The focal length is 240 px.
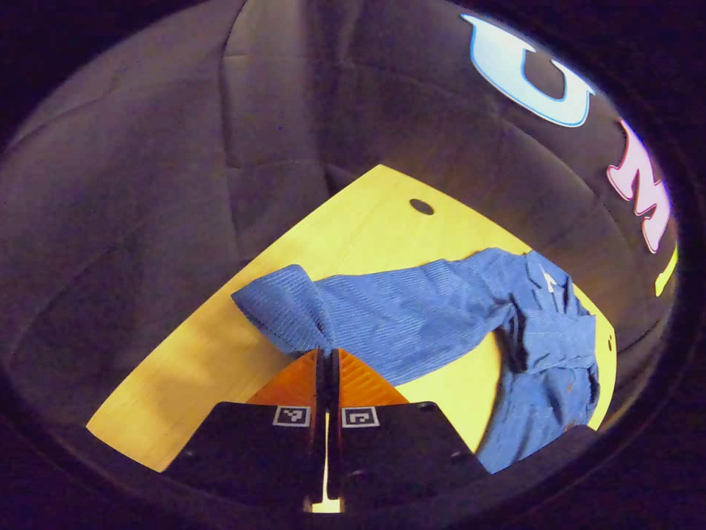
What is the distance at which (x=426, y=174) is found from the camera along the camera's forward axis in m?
0.471

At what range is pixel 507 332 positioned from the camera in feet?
0.840

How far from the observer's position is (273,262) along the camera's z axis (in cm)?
25.8

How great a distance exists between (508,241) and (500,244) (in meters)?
0.054

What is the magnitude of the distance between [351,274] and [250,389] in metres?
0.178

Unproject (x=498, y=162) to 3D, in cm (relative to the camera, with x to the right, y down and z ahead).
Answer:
(30.6, -23.7, 37.1)

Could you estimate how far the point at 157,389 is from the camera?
12.4cm

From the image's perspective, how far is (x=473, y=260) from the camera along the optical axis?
319 millimetres

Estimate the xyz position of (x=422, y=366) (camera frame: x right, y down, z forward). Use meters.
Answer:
(0.067, 0.106, 0.195)

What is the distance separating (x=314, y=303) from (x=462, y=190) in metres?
0.462

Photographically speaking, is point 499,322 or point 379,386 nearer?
point 379,386

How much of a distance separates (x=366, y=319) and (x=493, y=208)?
45.1 cm

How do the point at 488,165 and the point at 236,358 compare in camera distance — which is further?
the point at 488,165

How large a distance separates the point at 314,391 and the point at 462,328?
0.201 metres

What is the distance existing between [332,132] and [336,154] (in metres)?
0.064

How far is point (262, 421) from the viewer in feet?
0.184

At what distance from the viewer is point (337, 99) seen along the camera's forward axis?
14.87 inches

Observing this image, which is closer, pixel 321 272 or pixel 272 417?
pixel 272 417

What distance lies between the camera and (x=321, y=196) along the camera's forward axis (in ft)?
1.940

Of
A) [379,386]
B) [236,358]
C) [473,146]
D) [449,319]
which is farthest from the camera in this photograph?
[473,146]

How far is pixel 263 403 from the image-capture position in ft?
0.239

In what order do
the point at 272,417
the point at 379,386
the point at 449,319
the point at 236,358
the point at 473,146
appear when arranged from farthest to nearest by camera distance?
the point at 473,146
the point at 449,319
the point at 236,358
the point at 379,386
the point at 272,417

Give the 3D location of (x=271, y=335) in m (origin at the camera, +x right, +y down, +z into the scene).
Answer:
(-0.056, 0.056, 0.150)
